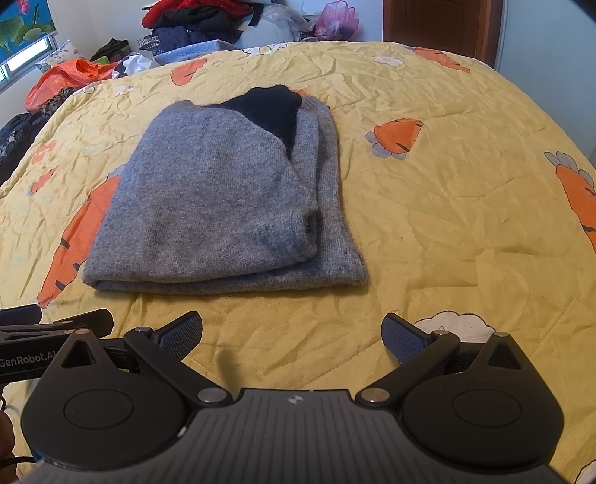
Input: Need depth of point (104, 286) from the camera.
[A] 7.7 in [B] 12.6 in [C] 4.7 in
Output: [A]
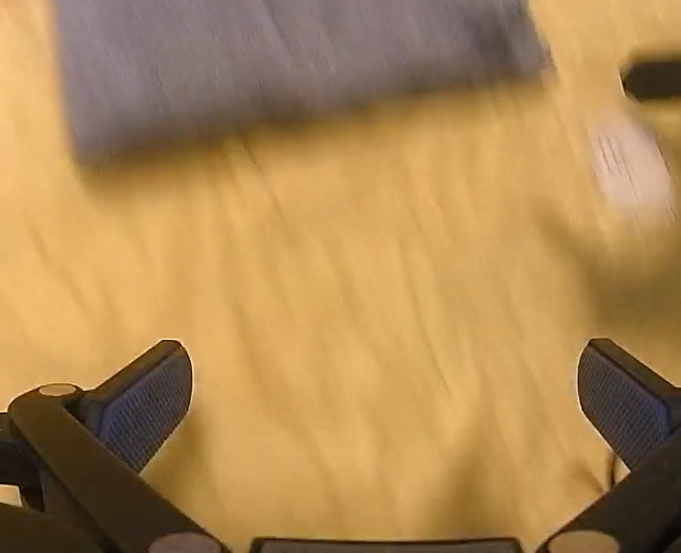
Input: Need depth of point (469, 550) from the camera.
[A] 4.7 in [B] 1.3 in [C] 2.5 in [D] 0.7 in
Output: [C]
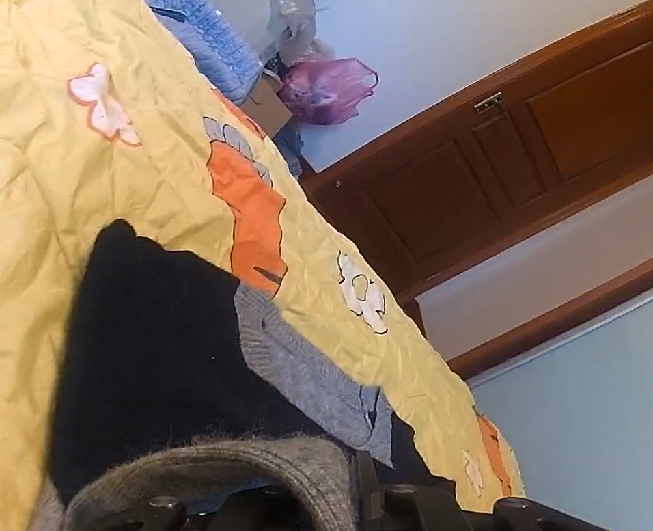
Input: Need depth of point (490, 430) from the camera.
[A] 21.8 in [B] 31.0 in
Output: [B]
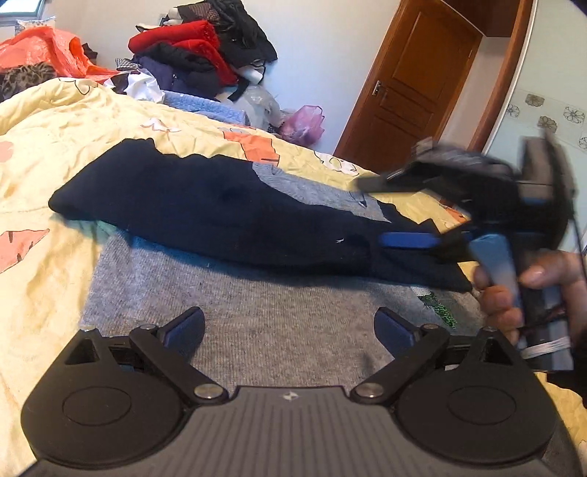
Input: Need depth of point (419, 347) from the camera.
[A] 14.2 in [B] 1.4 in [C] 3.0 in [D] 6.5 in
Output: [C]
